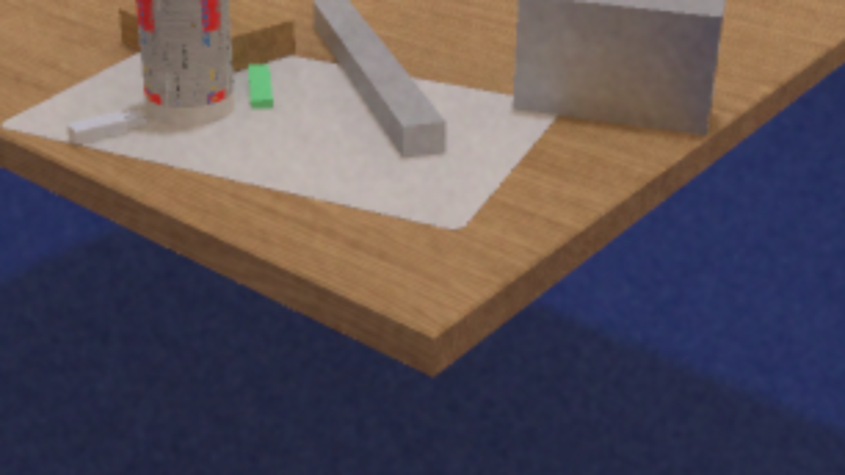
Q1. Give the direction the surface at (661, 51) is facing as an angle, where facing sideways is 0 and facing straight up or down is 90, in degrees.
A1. Approximately 0°

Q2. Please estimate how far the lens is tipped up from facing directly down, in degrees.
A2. Approximately 60°

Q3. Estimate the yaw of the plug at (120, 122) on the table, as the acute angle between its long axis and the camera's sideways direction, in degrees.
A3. Approximately 36°

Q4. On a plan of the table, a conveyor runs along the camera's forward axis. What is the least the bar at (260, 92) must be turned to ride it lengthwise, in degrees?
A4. Approximately 10°

